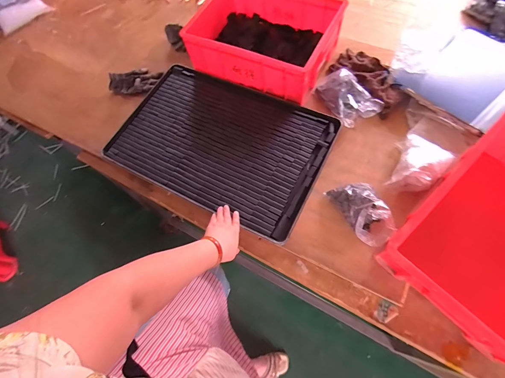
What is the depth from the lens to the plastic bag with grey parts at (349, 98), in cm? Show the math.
Opposite edges: (329, 74), (370, 117)
True span across the line of sight ~ 17.1 cm
Apparent span = sqrt((370 - 329)**2 + (117 - 74)**2) = 59 px
Focal length ~ 270 px
Depth = focal length * true span / apparent span = 270 * 17.1 / 59 = 78.3 cm
